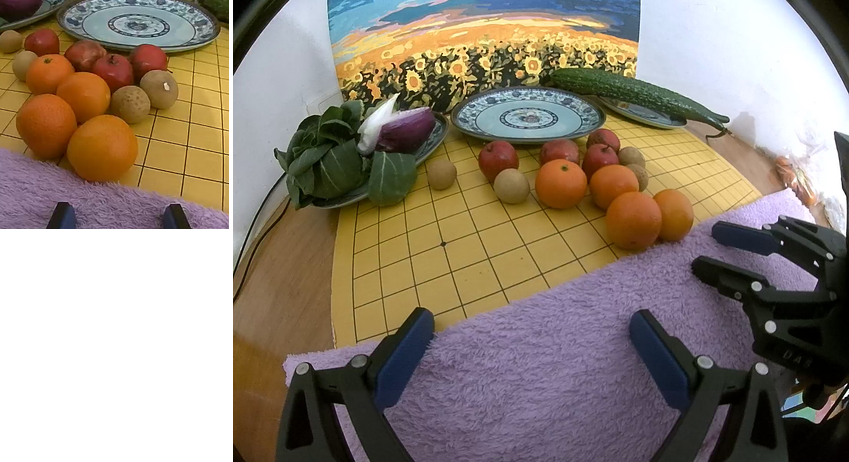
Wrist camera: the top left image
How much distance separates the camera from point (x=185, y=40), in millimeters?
266 mm
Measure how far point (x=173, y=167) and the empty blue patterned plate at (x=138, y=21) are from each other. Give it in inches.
8.0 in
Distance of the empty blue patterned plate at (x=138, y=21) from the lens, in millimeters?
301 mm
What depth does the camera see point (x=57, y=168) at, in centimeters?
14.2 cm
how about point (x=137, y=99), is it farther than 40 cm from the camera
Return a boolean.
false
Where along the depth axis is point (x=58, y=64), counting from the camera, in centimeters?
18.3 cm
